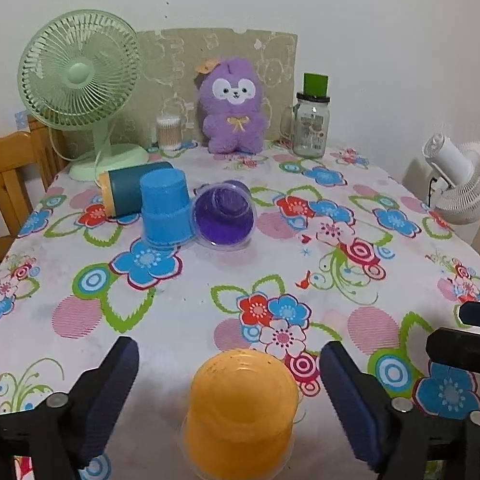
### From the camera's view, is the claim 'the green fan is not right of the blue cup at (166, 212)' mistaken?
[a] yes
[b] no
[b]

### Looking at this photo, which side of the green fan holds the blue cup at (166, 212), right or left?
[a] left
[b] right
[b]

